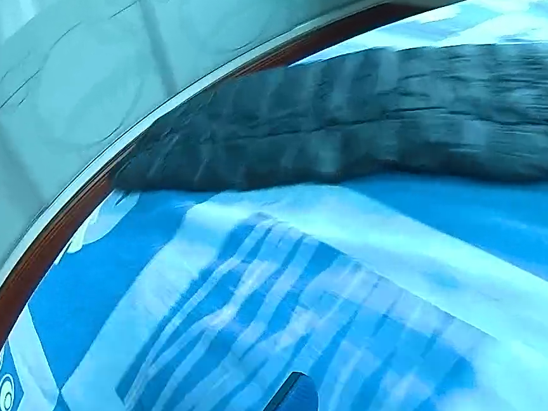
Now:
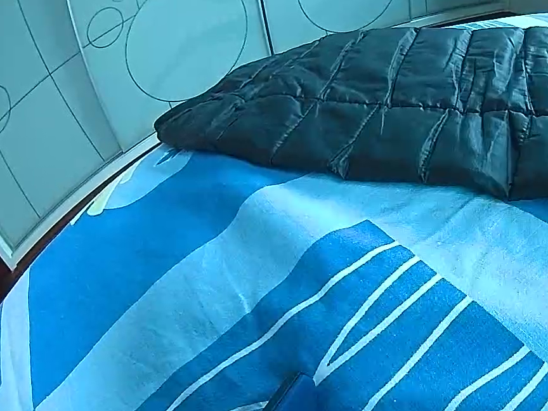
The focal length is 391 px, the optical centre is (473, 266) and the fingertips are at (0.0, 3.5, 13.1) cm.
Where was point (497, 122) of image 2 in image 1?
[334, 133]
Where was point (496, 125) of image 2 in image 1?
[334, 135]
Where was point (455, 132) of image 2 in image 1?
[304, 146]
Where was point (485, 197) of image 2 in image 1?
[325, 184]
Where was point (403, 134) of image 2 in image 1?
[273, 154]
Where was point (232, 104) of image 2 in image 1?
[161, 152]
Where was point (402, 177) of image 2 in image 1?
[276, 182]
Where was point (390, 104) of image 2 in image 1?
[265, 135]
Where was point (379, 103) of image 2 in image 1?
[259, 135]
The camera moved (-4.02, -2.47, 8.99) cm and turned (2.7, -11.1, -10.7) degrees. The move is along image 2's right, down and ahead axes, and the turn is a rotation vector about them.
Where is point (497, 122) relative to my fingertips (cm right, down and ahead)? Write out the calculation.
Match in image 1: (334, 133)
Lens distortion: too large to triangulate
Estimated depth ≈ 16.0 cm
Right of the camera ≈ 1.0 cm
Down from the camera ≈ -6.2 cm
From the fingertips = (right, down, depth) − fingertips = (1.0, -6.2, 16.0) − (0.0, 3.5, 13.1) = (1.0, -9.7, 2.9) cm
Between the fingers? no
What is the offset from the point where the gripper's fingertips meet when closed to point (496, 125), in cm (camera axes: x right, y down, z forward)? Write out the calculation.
Match in image 1: (334, 135)
Lens distortion: too large to triangulate
Estimated depth ≈ 15.8 cm
Right of the camera ≈ 1.0 cm
Down from the camera ≈ -6.0 cm
From the fingertips = (right, down, depth) − fingertips = (1.0, -6.0, 15.8) − (0.0, 3.5, 13.1) = (1.0, -9.5, 2.7) cm
Between the fingers? no
